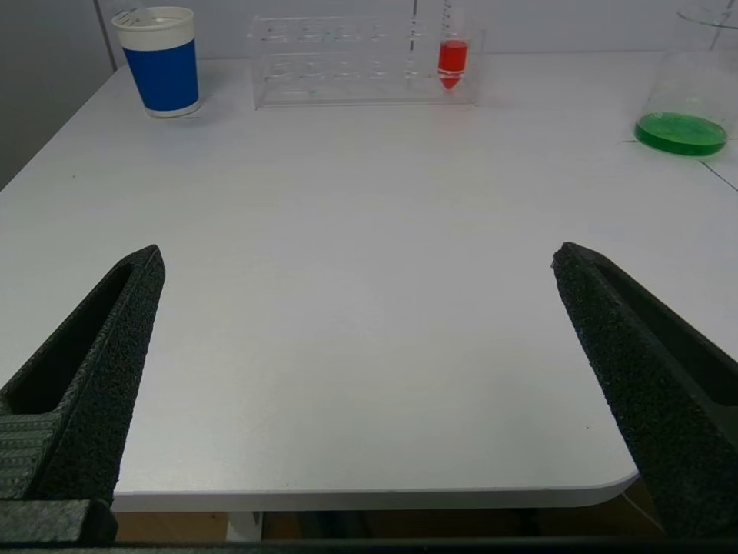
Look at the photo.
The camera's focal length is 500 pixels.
Estimate the camera's range to the point at <118, 175>. Measure in cm. 41.6 cm
What's the 3D distance the point at <290, 473> to the point at <211, 359>, in cm? 8.2 cm
Which of the point at <623, 200> and the point at <290, 473> is the camera farther from? the point at <623, 200>
which is nearer, the point at <24, 95> or the point at <147, 208> the point at <147, 208>
The point at <211, 359>: more than 19 cm from the lens or not? yes
What's the distance from my viewpoint to the point at <477, 225>, in cm? 36.9 cm
